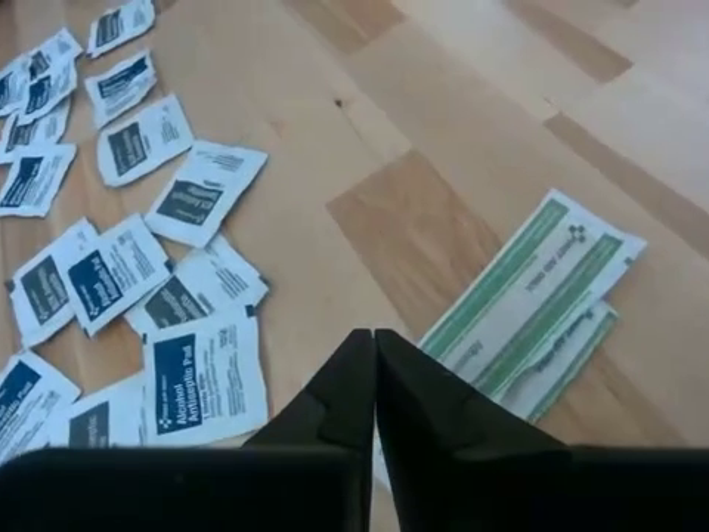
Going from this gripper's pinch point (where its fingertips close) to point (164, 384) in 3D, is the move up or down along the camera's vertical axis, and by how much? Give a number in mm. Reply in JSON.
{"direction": "down", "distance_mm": 27}

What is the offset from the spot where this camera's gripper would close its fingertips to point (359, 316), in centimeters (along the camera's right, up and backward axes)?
(-0.3, 0.1, -6.5)

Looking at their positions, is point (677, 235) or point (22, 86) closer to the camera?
point (677, 235)

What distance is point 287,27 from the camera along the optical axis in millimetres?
270

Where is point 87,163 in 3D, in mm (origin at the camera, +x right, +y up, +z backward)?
(-154, 59, -268)

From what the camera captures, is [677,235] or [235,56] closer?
[677,235]

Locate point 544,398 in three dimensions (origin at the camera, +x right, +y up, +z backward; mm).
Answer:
(56, -39, -144)

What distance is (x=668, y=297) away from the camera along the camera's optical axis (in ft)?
0.49

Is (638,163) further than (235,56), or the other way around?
(235,56)

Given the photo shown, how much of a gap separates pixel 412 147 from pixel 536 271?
7.5 centimetres

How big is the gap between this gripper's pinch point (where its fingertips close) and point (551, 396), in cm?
6.6

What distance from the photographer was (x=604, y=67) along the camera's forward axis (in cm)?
19.4

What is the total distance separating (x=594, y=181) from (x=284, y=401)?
13.5cm

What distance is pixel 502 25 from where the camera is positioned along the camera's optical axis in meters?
0.22

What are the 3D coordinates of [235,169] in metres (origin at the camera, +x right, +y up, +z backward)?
(-0.057, 0.046, -0.225)

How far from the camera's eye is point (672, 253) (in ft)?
0.50

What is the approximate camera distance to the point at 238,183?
0.721ft

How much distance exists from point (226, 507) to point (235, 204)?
195mm

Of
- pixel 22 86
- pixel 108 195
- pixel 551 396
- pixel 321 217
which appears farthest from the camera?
pixel 22 86

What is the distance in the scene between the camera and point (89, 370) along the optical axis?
0.656 ft

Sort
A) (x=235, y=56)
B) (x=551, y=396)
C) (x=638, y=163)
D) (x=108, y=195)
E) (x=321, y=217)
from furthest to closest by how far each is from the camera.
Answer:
(x=235, y=56) → (x=108, y=195) → (x=321, y=217) → (x=638, y=163) → (x=551, y=396)

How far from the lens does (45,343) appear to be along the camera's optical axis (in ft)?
0.70

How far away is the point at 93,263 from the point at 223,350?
93 millimetres

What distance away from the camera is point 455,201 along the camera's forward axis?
185 mm

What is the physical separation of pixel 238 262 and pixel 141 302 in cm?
4.9

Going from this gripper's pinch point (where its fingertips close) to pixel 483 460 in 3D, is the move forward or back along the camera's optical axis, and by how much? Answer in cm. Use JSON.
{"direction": "back", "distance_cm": 5.8}

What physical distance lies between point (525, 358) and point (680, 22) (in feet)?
0.49
